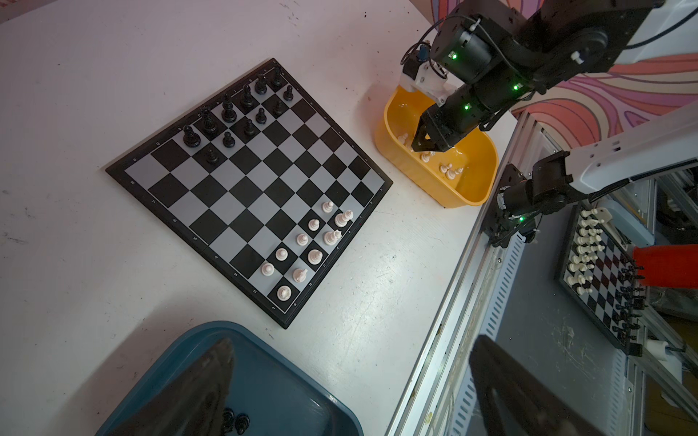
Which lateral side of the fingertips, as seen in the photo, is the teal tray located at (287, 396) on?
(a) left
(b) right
(a)
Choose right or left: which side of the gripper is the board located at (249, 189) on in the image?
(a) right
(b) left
(b)
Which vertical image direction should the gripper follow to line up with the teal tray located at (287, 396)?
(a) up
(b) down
(b)
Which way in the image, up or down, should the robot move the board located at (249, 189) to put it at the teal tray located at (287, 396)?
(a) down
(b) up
(a)
